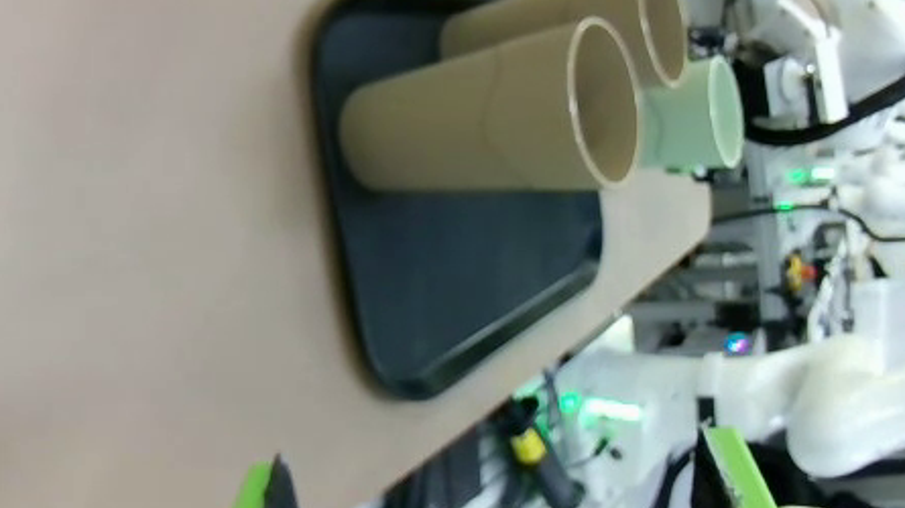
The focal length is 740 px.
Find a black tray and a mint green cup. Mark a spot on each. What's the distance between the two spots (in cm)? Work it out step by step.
Black tray: at (450, 273), depth ~ 50.8 cm
Mint green cup: at (694, 127), depth ~ 53.0 cm
Difference in the image plane ~ 20.9 cm
Depth difference = 53.0 - 50.8 = 2.2 cm
Total distance = sqrt(difference in the image plane**2 + depth difference**2) = sqrt(20.9**2 + 2.2**2) = 21.0 cm
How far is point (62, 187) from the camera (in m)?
0.29
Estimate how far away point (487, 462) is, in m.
0.78
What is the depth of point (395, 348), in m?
0.46
